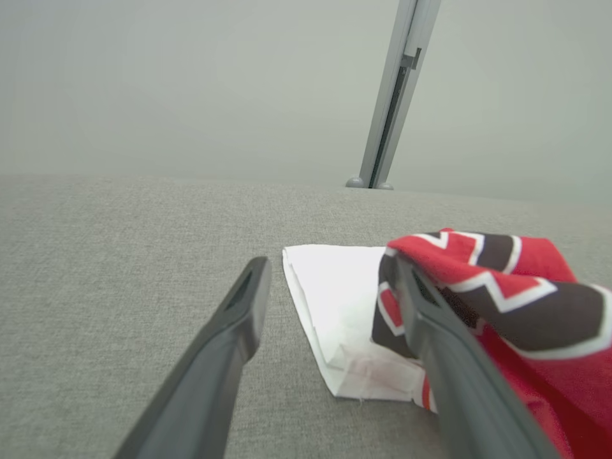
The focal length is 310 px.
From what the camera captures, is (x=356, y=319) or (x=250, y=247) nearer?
(x=356, y=319)

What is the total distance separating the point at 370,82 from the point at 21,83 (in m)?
0.601

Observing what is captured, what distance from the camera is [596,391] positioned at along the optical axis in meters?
0.070

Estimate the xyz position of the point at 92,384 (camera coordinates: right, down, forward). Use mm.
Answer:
(-100, 73, 150)

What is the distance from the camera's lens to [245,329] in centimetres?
7.9

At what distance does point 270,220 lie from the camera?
0.284m

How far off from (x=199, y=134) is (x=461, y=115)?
0.523m

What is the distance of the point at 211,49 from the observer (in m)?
0.545

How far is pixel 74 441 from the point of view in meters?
0.130

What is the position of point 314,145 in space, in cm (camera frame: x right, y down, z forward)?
(2.1, -17.3, 65.2)

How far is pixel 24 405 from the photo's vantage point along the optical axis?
14.0cm

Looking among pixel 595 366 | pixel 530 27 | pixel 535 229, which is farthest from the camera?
pixel 530 27

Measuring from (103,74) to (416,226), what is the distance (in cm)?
57.9

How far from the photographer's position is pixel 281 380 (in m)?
0.156

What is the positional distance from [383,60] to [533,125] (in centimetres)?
36.5

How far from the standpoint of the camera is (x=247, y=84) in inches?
22.82

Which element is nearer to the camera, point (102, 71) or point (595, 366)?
point (595, 366)

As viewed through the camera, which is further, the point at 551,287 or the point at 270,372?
the point at 270,372

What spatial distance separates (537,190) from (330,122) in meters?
0.546

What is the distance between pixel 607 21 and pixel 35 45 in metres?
1.001

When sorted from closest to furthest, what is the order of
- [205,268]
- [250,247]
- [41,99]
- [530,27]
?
[205,268]
[250,247]
[530,27]
[41,99]

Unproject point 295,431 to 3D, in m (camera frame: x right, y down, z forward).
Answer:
(-0.005, 0.092, 0.137)

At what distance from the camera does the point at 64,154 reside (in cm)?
62.9
